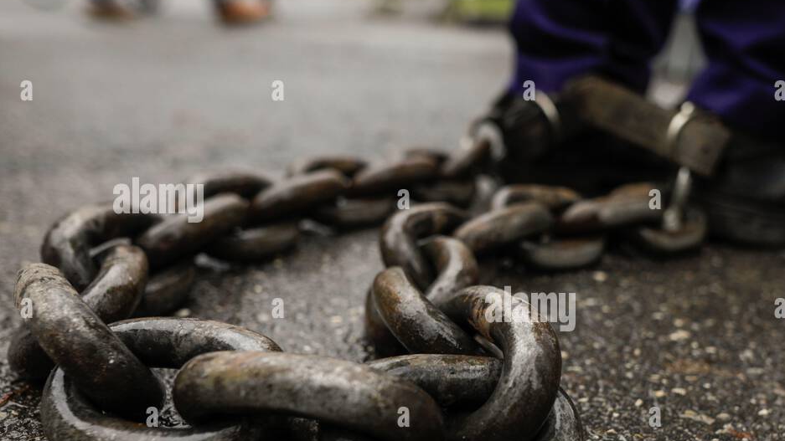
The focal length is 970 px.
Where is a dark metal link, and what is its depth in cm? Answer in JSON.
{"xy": [312, 394], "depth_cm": 41.6}
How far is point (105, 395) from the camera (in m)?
0.464
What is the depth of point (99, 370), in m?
0.457
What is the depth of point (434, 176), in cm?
84.7
